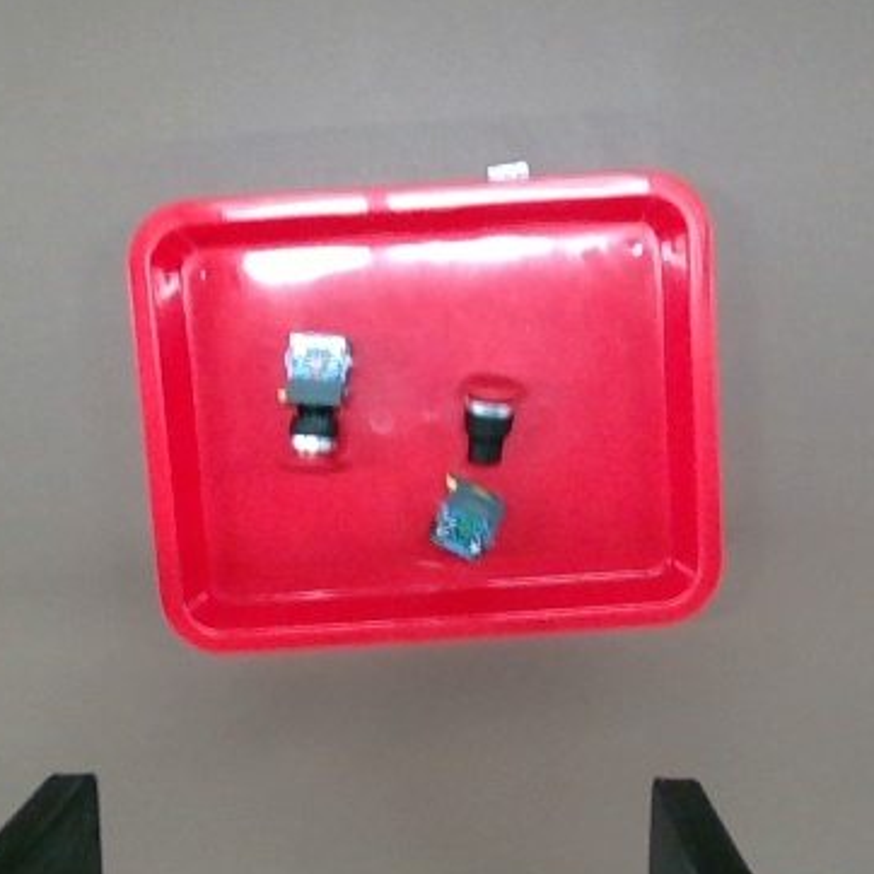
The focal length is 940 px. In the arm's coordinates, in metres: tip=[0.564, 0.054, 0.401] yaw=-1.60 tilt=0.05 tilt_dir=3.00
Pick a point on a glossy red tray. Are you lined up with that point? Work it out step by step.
Glossy red tray: at (201, 435)
Going straight down, the gripper lands at: (424, 456)
Error right in the picture ≈ -0.136 m
Error up in the picture ≈ 0.016 m
Picture right, in the arm's axes = (cos(yaw), sin(yaw)) = (cos(-1.60), sin(-1.60)) = (-0.029, -1.000)
Picture up, in the arm's axes = (-sin(yaw), cos(yaw)) = (1.000, -0.029)
Move = error right * picture right + error up * picture up = -0.136 * (-0.029, -1.000) + 0.016 * (1.000, -0.029) = (0.020, 0.136) m
New position = tip + move = (0.564, 0.054) + (0.020, 0.136) = (0.584, 0.190) m
Length of the move = sqrt(0.020^2 + 0.136^2) = 0.137 m
Lined up (within 0.02 m)? 0.137 >= 0.02, so no
